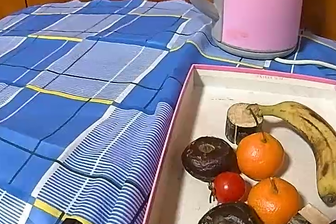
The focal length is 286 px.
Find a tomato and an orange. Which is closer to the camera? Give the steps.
Tomato: at (229, 187), depth: about 20.8 cm
Orange: at (273, 203), depth: about 18.5 cm
Comparison: 18.5 < 20.8
Answer: orange
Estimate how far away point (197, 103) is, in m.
0.321
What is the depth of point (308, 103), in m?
0.328
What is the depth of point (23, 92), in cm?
34.5
